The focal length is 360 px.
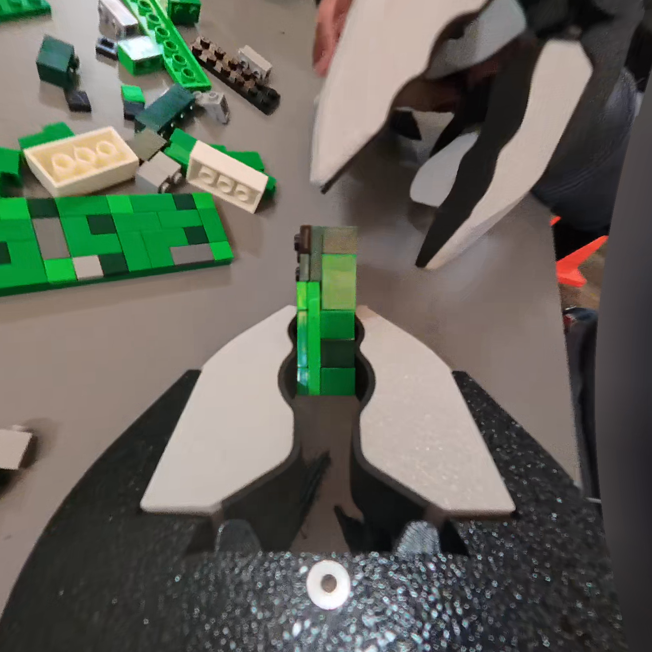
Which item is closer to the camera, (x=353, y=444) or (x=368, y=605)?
(x=368, y=605)

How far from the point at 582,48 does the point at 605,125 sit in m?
0.163

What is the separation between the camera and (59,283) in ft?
0.398

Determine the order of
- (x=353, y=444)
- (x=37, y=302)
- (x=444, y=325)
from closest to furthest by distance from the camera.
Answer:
(x=353, y=444) < (x=37, y=302) < (x=444, y=325)

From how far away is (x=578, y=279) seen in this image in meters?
1.599

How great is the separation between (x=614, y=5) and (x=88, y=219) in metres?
0.197

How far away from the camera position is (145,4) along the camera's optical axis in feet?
0.589

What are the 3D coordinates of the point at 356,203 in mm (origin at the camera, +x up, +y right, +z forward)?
(69, 18, 206)

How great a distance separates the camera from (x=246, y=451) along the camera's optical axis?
72 mm

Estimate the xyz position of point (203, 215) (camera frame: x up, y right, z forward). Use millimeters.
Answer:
(47, -52, 152)

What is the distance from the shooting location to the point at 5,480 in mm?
101

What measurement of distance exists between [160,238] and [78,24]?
0.369 feet

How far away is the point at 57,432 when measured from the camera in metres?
0.111

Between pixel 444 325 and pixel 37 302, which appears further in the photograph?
pixel 444 325

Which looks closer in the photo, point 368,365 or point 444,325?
point 368,365

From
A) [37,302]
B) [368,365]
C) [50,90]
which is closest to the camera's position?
[368,365]

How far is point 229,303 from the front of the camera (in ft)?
0.495

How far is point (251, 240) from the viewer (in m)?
0.167

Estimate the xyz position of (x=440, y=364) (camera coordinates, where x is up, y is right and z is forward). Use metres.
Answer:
(-0.010, 0.031, 0.097)

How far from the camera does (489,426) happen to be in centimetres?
7.9

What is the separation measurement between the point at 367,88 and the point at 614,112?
9.53 inches

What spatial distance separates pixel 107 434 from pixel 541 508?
0.403 ft
